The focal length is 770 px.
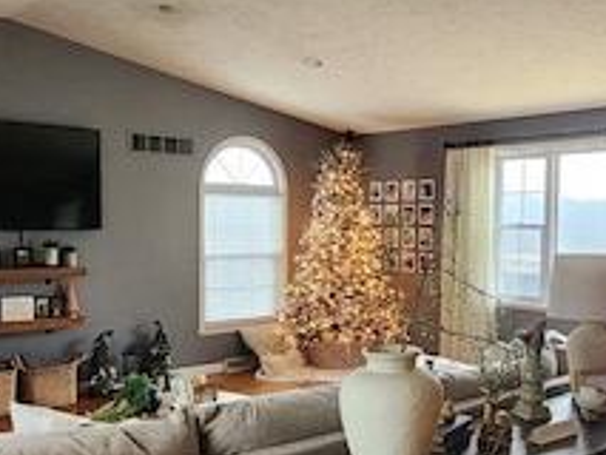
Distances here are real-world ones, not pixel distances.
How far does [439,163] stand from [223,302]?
7.60 feet

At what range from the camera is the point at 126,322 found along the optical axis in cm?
643

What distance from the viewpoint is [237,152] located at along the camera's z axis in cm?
707

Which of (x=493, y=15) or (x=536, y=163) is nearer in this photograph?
(x=493, y=15)

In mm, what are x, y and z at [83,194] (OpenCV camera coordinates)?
(-1623, -241, 6070)

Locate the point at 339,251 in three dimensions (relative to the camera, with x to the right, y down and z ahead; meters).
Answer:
(0.36, 0.22, 6.78)

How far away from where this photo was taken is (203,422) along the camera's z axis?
6.87ft

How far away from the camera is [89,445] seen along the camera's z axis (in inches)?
74.9

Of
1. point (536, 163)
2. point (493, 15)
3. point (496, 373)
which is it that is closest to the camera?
point (496, 373)

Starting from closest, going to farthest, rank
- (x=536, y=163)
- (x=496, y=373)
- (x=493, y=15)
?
(x=496, y=373), (x=493, y=15), (x=536, y=163)

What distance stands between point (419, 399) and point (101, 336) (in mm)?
4776

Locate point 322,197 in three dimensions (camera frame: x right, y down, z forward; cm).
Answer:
(22, -27, 705)

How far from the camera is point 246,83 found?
21.1 feet

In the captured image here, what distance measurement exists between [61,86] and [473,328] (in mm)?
3820

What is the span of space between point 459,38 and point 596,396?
271 cm

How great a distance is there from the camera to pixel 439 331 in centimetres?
658

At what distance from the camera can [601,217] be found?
558 centimetres

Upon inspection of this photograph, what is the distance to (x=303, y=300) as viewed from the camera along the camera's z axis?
22.4 ft

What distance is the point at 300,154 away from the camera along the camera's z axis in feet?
24.3

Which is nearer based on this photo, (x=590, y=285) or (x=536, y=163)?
(x=590, y=285)

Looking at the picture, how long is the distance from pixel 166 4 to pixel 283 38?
762 millimetres

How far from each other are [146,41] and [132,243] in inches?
65.0

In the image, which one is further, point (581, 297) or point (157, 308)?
point (157, 308)
